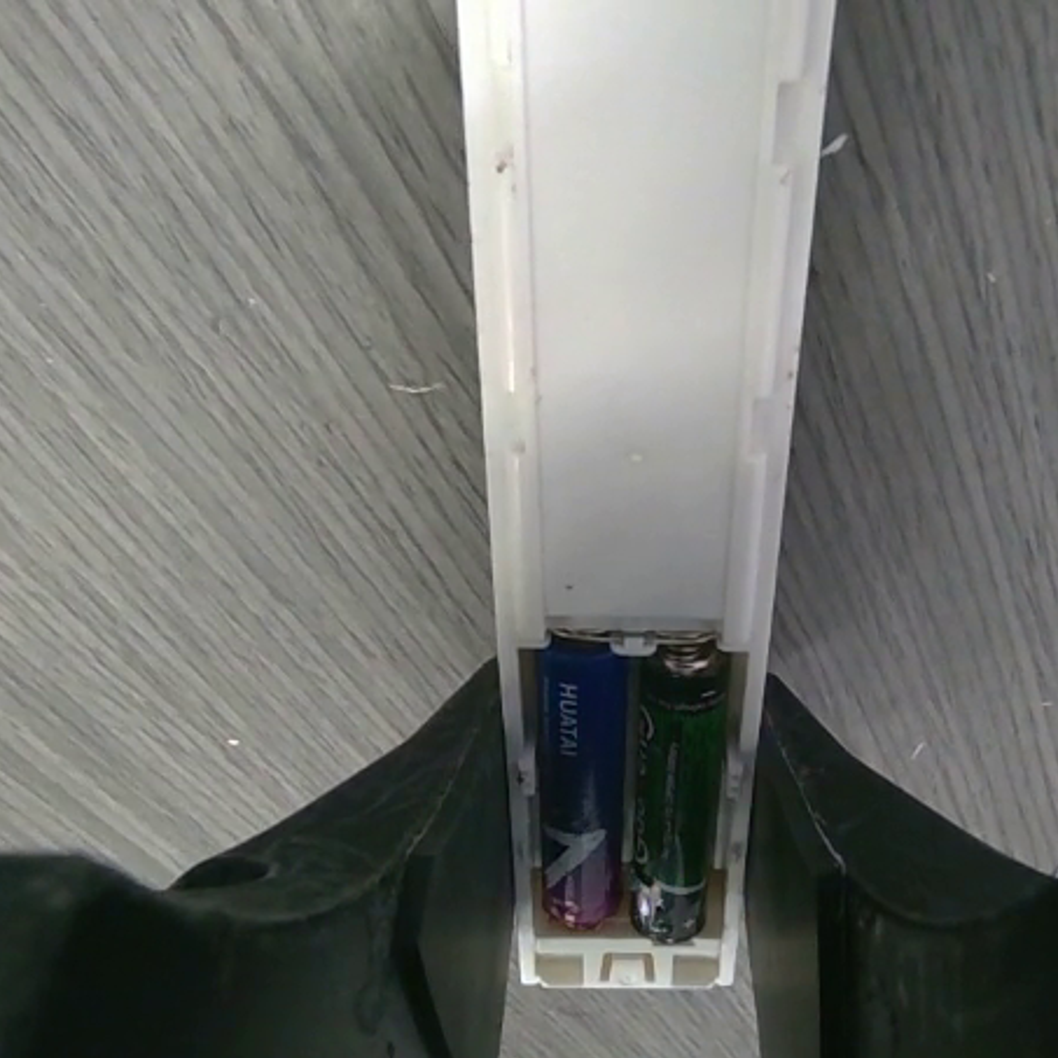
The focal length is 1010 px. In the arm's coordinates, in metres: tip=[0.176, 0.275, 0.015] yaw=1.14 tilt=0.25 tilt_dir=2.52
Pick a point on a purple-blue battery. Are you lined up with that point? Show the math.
Purple-blue battery: pixel (582, 671)
Going straight down, the gripper lands at: (632, 678)
Gap right in the picture ≈ -0.006 m
Gap up in the picture ≈ 0.026 m
Picture right, in the arm's axes = (cos(yaw), sin(yaw)) = (cos(1.14), sin(1.14)) = (0.418, 0.909)
Picture up, in the arm's axes = (-sin(yaw), cos(yaw)) = (-0.909, 0.418)
Move = gap right · picture right + gap up · picture up = -0.006 · (0.418, 0.909) + 0.026 · (-0.909, 0.418) = (-0.026, 0.005) m
New position = tip + move = (0.176, 0.275) + (-0.026, 0.005) = (0.150, 0.280) m
Length of the move = √((-0.026)² + 0.005²) = 0.026 m
Lined up (within 0.02 m)? 0.026 ≥ 0.02, so no
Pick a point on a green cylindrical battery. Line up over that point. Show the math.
Green cylindrical battery: pixel (685, 676)
Going straight down, the gripper lands at: (632, 678)
Gap right in the picture ≈ 0.006 m
Gap up in the picture ≈ 0.026 m
Picture right, in the arm's axes = (cos(yaw), sin(yaw)) = (cos(1.14), sin(1.14)) = (0.418, 0.909)
Picture up, in the arm's axes = (-sin(yaw), cos(yaw)) = (-0.909, 0.418)
Move = gap right · picture right + gap up · picture up = 0.006 · (0.418, 0.909) + 0.026 · (-0.909, 0.418) = (-0.021, 0.016) m
New position = tip + move = (0.176, 0.275) + (-0.021, 0.016) = (0.155, 0.291) m
Length of the move = √((-0.021)² + 0.016²) = 0.026 m
Lined up before moving (within 0.02 m)? 0.026 ≥ 0.02, so no
